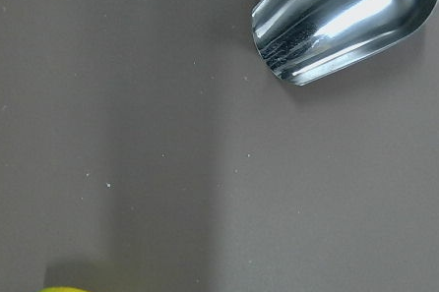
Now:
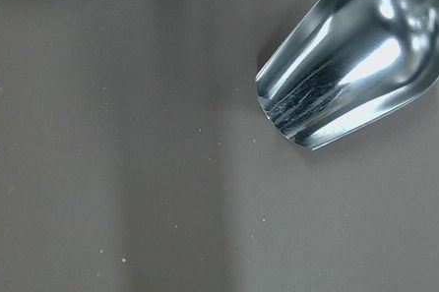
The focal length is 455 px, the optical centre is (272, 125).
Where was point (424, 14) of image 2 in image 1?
out of view
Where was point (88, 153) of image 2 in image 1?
[83, 78]
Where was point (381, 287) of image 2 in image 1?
[357, 230]
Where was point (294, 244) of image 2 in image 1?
[276, 181]
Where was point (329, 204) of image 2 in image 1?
[313, 144]
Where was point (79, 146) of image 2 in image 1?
[75, 70]
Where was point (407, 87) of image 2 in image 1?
[395, 31]
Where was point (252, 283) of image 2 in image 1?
[232, 217]
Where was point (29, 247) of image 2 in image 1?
[16, 166]
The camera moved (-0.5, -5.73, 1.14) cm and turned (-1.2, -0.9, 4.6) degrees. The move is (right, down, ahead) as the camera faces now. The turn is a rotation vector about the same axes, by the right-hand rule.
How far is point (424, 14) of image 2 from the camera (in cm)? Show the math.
In image 1: out of view, so can't triangulate
Estimated depth ≈ 31.7 cm
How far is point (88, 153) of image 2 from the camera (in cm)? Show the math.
In image 1: (83, 78)
Lens distortion: small
With the camera's turn undone = (83, 78) rotated by (1.2, 0.9, -4.6) degrees = (87, 84)
Shift in y = 84 − 153 = -69 px
Pixels from centre = 84 − 125 = -41 px
Depth = (focal length × move down − pixels from centre × move ahead) ÷ shift = (455 × (-5.73) − (-41) × 1.14) ÷ (-69) = (-2607.15 − (-46.74)) ÷ (-69) = -2560.41 ÷ (-69) = 37.1 cm
